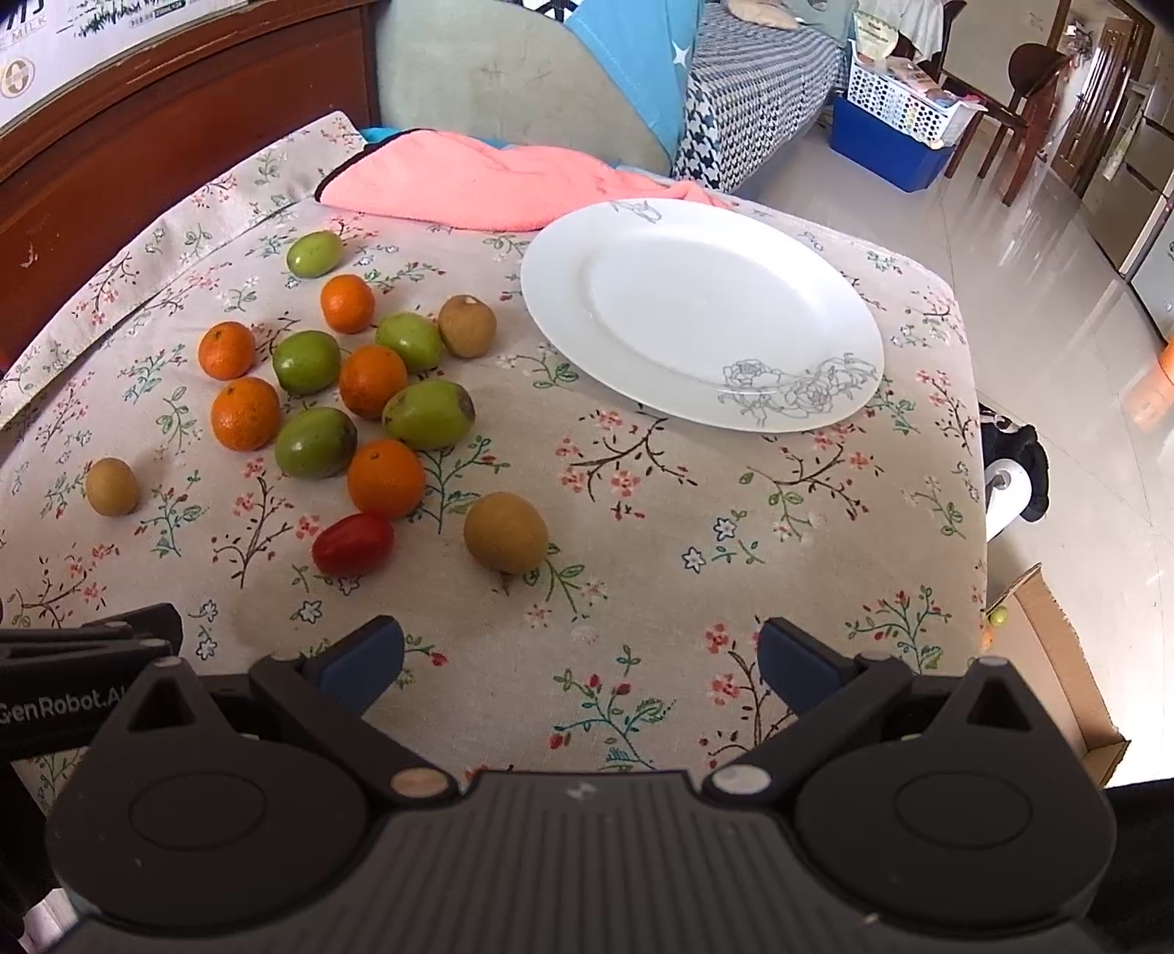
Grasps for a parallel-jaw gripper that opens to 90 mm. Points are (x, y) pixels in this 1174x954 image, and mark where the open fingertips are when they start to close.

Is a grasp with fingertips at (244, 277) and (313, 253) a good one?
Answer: No

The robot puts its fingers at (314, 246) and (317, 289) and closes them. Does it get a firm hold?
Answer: Yes

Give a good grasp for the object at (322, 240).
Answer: [[280, 277], [355, 255]]

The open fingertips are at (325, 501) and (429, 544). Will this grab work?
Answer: Yes

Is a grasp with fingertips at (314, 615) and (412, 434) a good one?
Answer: No

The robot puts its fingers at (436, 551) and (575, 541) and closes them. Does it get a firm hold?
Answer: Yes

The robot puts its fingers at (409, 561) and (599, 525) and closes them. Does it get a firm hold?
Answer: Yes

